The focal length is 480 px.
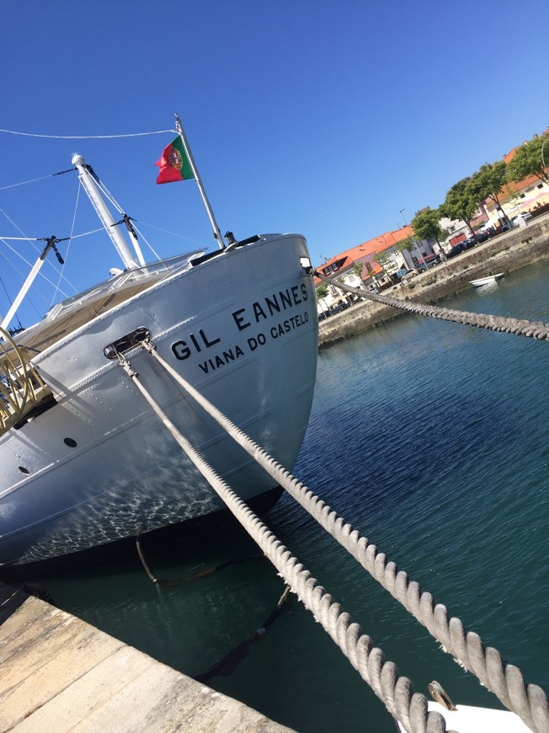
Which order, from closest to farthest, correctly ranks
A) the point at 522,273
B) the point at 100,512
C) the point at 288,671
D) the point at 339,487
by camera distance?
the point at 288,671 < the point at 100,512 < the point at 339,487 < the point at 522,273

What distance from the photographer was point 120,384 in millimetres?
7824

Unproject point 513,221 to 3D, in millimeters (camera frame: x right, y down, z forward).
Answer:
(30168, -18356, 60875)

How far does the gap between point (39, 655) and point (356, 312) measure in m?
49.3

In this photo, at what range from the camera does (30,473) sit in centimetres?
866

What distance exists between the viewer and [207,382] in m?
8.23

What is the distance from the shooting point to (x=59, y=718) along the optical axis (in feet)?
14.8

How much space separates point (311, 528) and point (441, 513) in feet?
8.83

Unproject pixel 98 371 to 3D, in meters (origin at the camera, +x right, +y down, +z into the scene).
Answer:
(-2.82, 0.09, 7.70)

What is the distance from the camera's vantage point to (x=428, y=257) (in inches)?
3091

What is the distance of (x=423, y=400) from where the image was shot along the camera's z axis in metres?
16.0

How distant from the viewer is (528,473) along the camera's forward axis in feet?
27.7

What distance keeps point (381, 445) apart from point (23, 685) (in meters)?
9.93

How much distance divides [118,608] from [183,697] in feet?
19.6

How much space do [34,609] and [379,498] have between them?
259 inches

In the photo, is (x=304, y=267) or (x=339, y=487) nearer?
(x=304, y=267)

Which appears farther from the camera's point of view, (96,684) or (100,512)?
(100,512)

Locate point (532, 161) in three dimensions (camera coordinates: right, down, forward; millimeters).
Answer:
(26354, -20937, 49188)

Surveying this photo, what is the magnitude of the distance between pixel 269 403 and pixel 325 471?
5.03m

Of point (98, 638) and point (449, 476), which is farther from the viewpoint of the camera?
point (449, 476)

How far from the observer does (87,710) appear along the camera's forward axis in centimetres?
441

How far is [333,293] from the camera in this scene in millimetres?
79312

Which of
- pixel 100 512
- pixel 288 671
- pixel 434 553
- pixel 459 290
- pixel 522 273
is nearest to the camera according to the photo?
pixel 288 671
